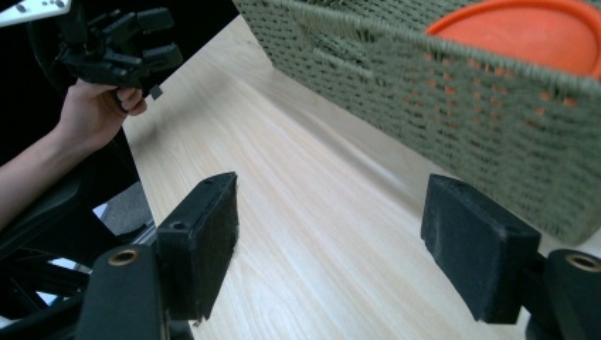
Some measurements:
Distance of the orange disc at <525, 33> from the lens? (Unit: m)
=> Approximately 0.255 m.
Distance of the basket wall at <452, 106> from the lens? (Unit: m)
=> Approximately 0.177 m.
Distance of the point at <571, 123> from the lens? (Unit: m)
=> Approximately 0.125 m.
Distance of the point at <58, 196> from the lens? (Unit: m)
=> Approximately 0.436 m.
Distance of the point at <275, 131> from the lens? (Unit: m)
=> Approximately 0.362 m.
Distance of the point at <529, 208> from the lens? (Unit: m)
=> Approximately 0.187 m.
